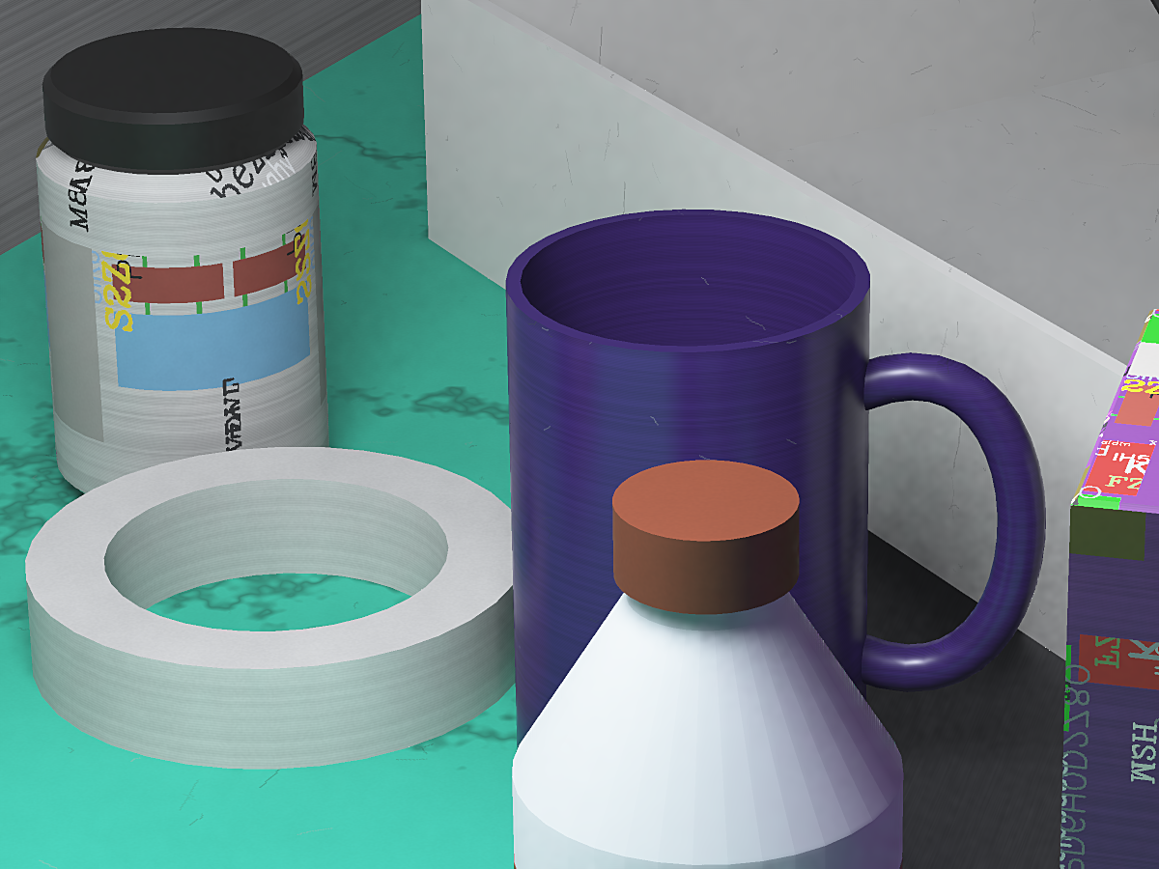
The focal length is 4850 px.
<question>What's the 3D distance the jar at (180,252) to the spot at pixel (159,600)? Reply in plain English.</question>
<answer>Straight-line distance, the jar at (180,252) to the spot at pixel (159,600): 7.9 centimeters.</answer>
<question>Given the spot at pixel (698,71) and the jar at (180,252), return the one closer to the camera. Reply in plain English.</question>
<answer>Comparing the spot at pixel (698,71) with the jar at (180,252), the nearer to the camera is the jar at (180,252).</answer>
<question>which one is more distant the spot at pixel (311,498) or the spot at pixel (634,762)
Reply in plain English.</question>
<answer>Of the pair the spot at pixel (311,498) and the spot at pixel (634,762), the one farther out is the spot at pixel (311,498).</answer>
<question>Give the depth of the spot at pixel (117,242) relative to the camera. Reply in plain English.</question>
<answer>The distance from the camera to the spot at pixel (117,242) comes out to 110.6 centimeters.</answer>
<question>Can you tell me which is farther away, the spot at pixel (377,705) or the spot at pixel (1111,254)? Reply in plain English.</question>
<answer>Of the spot at pixel (377,705) and the spot at pixel (1111,254), the one with the larger depth is the spot at pixel (1111,254).</answer>
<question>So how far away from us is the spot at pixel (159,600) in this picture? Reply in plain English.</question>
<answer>Measured from the camera, the spot at pixel (159,600) is 110.3 centimeters away.</answer>
